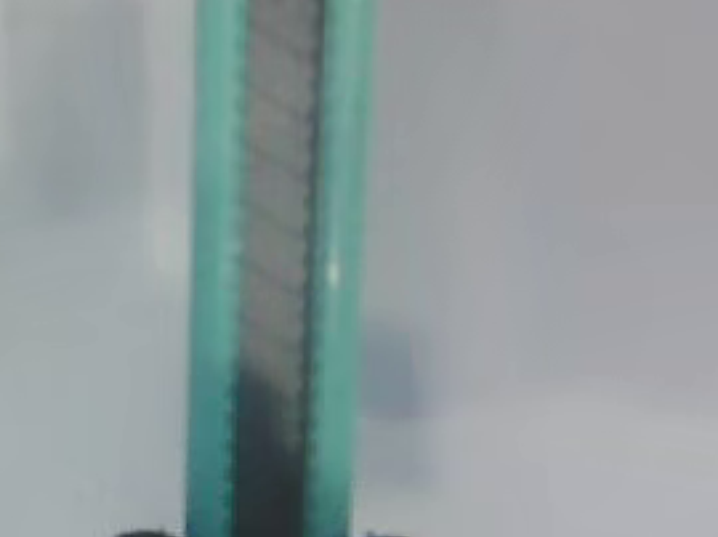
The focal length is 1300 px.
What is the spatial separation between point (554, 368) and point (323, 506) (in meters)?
0.066

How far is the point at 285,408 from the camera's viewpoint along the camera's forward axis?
0.108 meters

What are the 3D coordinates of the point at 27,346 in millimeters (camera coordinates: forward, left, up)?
(164, 42, -10)

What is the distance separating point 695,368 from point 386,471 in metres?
0.041

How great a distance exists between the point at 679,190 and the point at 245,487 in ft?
0.269

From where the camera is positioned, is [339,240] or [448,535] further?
[448,535]

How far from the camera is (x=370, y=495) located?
0.552 feet

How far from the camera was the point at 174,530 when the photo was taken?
16.7cm

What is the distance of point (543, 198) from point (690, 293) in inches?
0.86

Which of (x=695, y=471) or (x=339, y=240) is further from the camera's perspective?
(x=695, y=471)

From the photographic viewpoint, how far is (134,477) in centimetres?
16.6

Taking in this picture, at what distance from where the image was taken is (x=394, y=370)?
167mm

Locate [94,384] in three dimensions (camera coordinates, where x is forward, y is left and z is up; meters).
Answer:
(0.165, 0.034, -0.015)

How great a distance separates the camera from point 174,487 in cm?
16.7

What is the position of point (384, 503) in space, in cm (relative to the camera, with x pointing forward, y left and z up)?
(16.8, -0.3, -3.0)

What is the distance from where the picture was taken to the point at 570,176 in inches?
6.57

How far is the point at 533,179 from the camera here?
0.546ft

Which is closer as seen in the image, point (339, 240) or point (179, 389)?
point (339, 240)

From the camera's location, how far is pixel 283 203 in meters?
0.107
